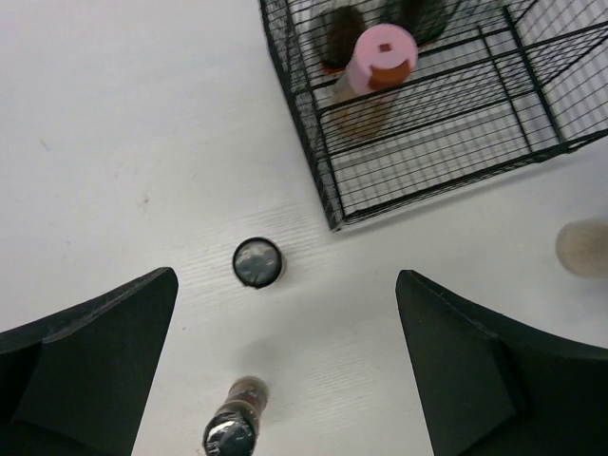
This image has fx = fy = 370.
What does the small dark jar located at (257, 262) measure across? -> Approximately 1.6 in
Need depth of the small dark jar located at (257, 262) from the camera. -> Approximately 11.7 in
